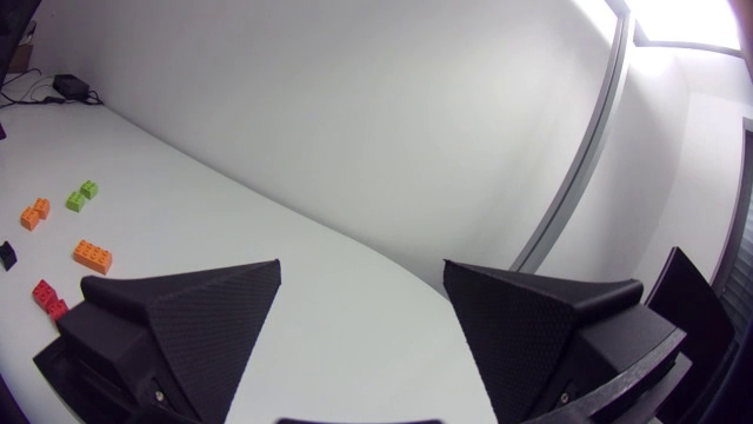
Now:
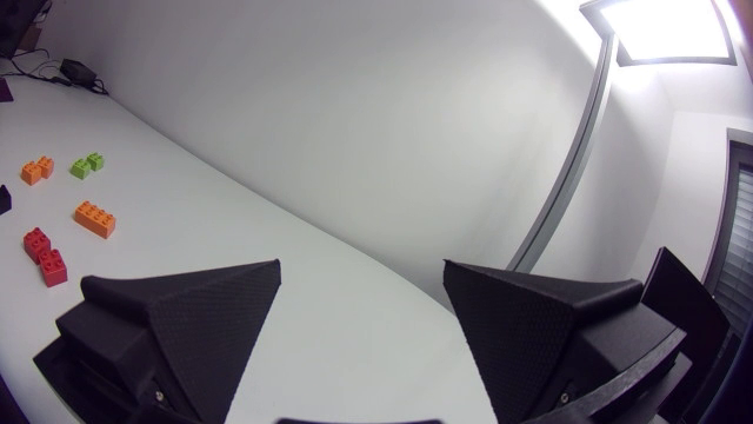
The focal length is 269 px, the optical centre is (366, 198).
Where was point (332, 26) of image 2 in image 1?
[323, 15]
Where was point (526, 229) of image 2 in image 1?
[536, 220]
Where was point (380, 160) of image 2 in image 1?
[381, 155]
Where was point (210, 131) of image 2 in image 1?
[206, 133]
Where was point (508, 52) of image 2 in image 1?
[517, 33]
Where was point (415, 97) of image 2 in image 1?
[417, 86]
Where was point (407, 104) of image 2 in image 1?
[408, 94]
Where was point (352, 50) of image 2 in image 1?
[346, 39]
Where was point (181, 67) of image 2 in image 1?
[173, 71]
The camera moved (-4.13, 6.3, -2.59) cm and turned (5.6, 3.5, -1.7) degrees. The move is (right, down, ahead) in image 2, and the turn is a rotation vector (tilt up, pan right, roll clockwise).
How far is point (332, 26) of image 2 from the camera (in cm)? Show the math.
In image 1: (323, 15)
Lens distortion: too large to triangulate
Depth ≈ 67.7 cm
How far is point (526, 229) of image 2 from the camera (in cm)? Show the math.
In image 1: (536, 220)
Lens distortion: too large to triangulate
Depth ≈ 87.6 cm
